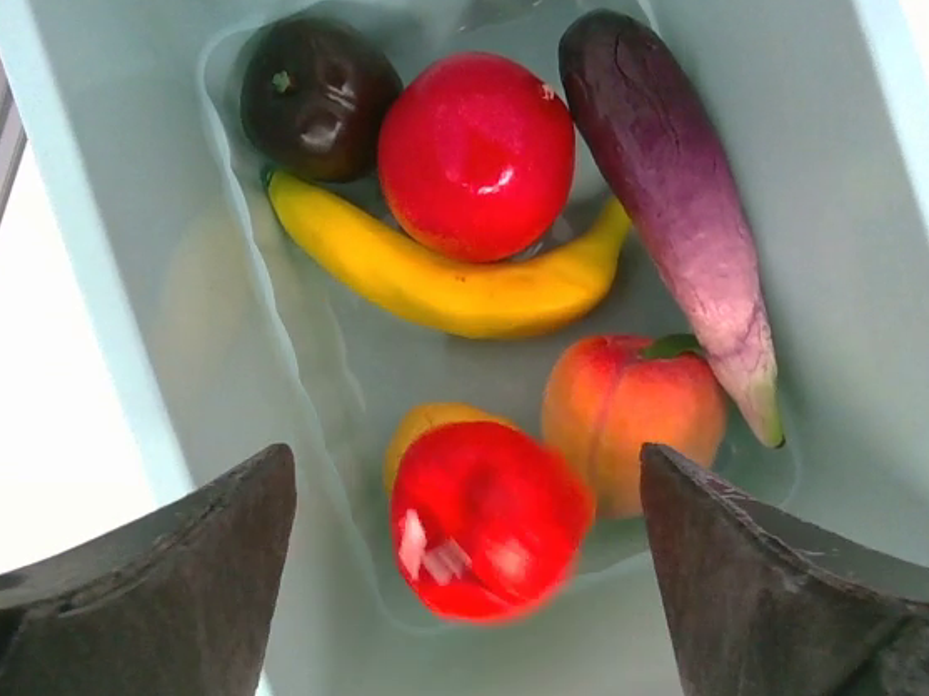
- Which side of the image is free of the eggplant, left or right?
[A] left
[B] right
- A
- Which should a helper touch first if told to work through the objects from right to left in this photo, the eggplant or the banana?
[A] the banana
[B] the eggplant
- B
